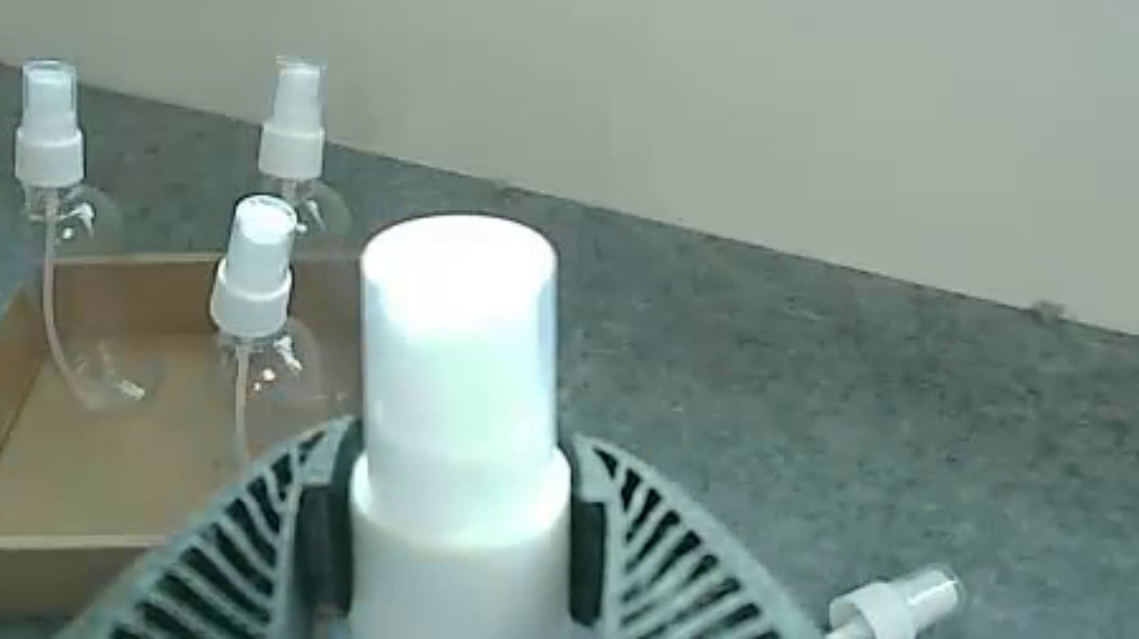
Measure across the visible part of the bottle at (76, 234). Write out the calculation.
Real size ≈ 3.6 cm
Edges: (28, 247), (119, 224)
Size in pixels = sqrt((119 - 28)^2 + (247 - 224)^2) = 94 px
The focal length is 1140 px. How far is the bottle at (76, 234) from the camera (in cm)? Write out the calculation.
Depth = focal length * real size / size in pixels = 1140 * 3.6 / 94 = 43.7 cm
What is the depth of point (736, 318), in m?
0.496
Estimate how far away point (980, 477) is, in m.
0.424
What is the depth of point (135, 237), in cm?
55.4
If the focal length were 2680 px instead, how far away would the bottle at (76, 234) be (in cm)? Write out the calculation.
Depth = focal length * real size / size in pixels = 2680 * 3.6 / 94 = 102.6 cm
